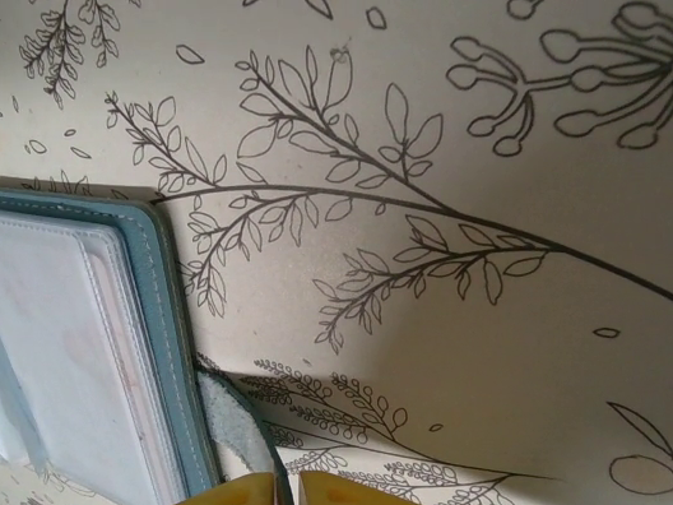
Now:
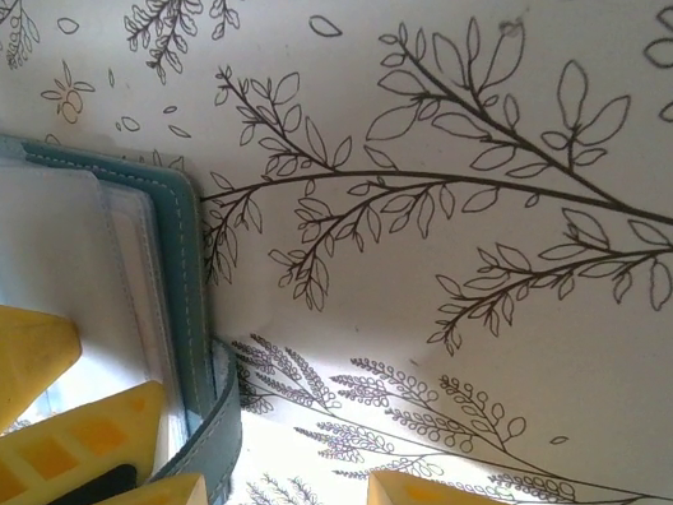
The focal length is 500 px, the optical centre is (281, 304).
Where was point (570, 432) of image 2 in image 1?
[443, 420]
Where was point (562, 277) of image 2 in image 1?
[415, 277]
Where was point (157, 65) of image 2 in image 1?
[53, 91]
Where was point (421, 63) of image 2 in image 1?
[272, 86]
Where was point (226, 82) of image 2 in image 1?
[114, 106]
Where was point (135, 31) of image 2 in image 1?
[30, 59]
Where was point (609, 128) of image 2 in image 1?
[431, 142]
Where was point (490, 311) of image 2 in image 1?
[362, 311]
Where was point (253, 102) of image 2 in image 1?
[139, 125]
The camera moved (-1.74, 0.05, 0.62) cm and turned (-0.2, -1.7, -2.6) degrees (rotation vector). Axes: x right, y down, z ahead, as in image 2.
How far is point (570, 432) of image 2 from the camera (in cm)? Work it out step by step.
Same point in image 1: (443, 420)
Lens distortion: small
Without the rotation = (443, 420) rotated by (0.2, 1.7, 2.6) degrees = (454, 427)
Shift in x = 454 - 570 = -116 px
Pixels from centre = 454 - 281 = 173 px
Depth = (focal length * move right - pixels from centre * move ahead) / shift = (500 * (-1.74) - 173 * 0.62) / (-116) = (-870 - 107.26) / (-116) = -977.26 / (-116) = 8.4 cm
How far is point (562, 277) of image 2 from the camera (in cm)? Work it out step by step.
Same point in image 1: (415, 277)
Lens distortion: small
Without the rotation = (415, 277) rotated by (0.2, 1.7, 2.6) degrees = (432, 282)
Shift in x = 432 - 562 = -130 px
Pixels from centre = 432 - 281 = 151 px
Depth = (focal length * move right - pixels from centre * move ahead) / shift = (500 * (-1.74) - 151 * 0.62) / (-130) = (-870 - 93.62) / (-130) = -963.62 / (-130) = 7.4 cm
